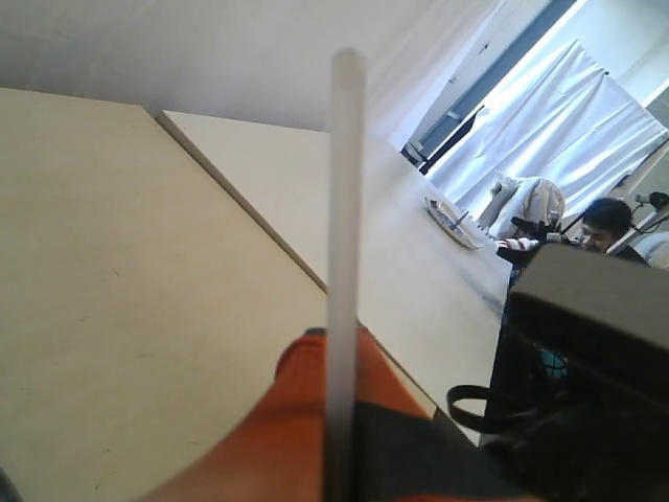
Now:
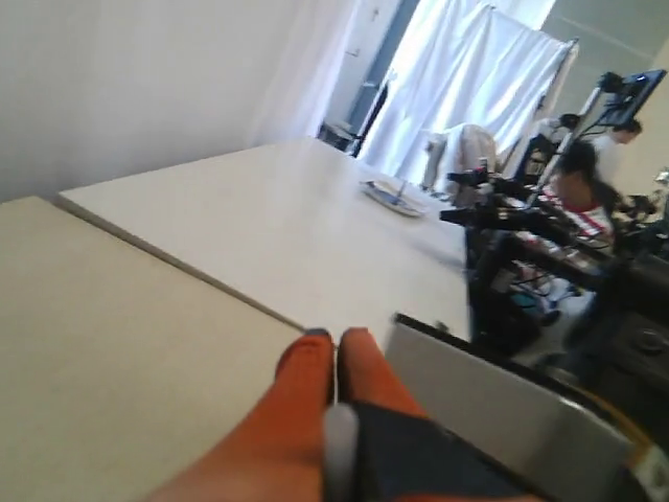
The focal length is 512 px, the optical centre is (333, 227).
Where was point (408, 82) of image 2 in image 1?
[495, 121]
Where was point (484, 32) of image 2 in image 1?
[589, 94]
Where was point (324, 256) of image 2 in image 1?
[376, 251]
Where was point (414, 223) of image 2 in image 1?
[465, 253]
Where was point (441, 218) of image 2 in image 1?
[497, 252]
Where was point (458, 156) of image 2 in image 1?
[523, 206]
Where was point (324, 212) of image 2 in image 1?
[385, 212]
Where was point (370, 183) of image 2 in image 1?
[434, 202]
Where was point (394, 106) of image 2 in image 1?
[473, 141]
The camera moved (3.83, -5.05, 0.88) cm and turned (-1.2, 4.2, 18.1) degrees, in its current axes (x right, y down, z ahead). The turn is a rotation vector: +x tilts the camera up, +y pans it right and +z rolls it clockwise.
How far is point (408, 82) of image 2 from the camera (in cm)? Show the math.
In image 1: (495, 121)
Lens distortion: small
Corrected for the turn = (495, 121) rotated by (1.2, -4.2, -18.1) degrees = (414, 73)
Parallax in y = 73 - 82 = -9 px, too small to triangulate
Depth by eye ≈ 296.8 cm
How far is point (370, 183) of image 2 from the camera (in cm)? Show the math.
In image 1: (434, 202)
Lens distortion: small
Corrected for the turn = (434, 202) rotated by (1.2, -4.2, -18.1) degrees = (382, 168)
Parallax in y = 168 - 183 = -15 px
Pixels from centre = 168 - 227 = -59 px
Depth = (focal length × move down - pixels from centre × move ahead) / parallax = (512 × (-5.05) - (-59) × 0.88) / (-15) = (-2585.6 - (-51.92)) / (-15) = -2533.68 / (-15) = 168.9 cm
